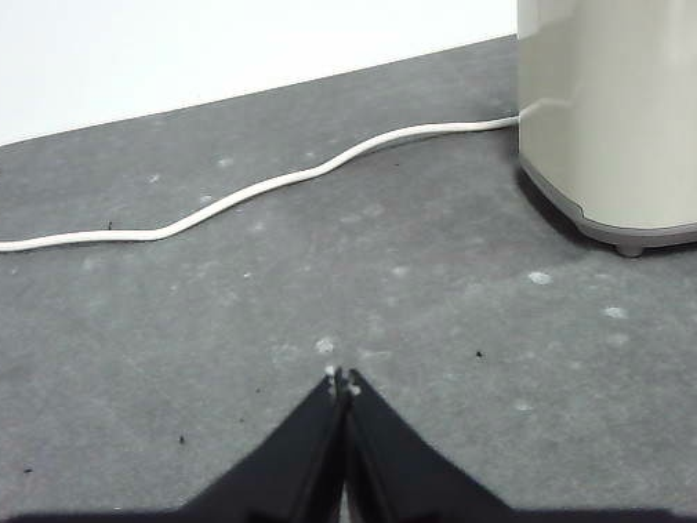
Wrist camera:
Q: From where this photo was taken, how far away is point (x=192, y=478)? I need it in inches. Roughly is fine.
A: About 11 in.
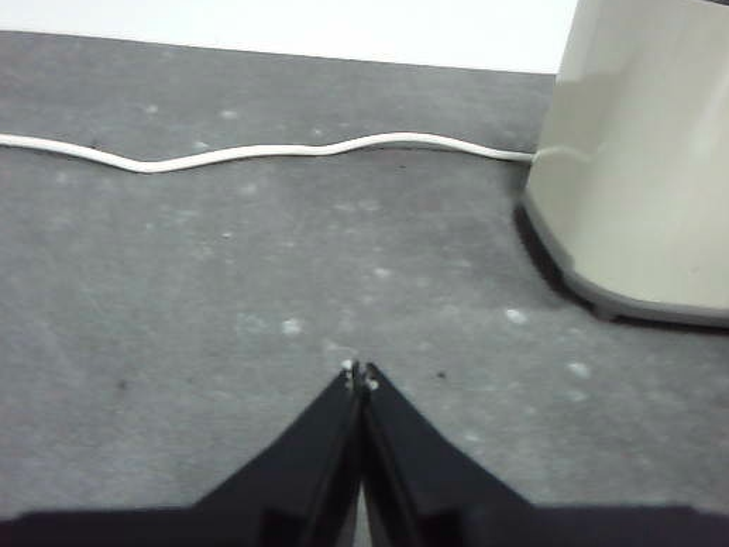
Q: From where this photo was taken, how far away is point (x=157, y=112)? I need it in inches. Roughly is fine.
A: About 21 in.
